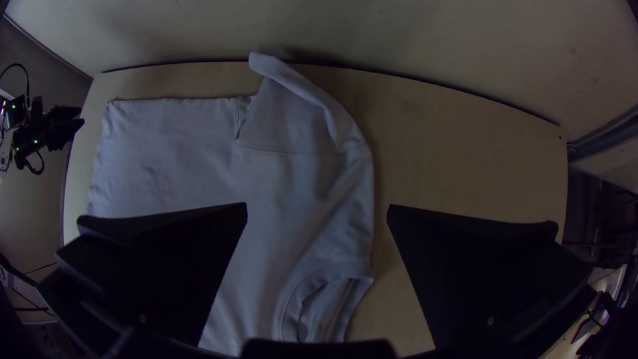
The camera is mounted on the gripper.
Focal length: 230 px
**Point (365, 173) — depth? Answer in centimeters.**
Roughly 25.2 cm

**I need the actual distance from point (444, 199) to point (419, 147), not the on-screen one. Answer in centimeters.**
Roughly 6.9 cm

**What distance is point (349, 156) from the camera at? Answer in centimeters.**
Roughly 25.9 cm

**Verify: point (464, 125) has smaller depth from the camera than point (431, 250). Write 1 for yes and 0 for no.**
0

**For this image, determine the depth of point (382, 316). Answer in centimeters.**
Roughly 21.1 cm

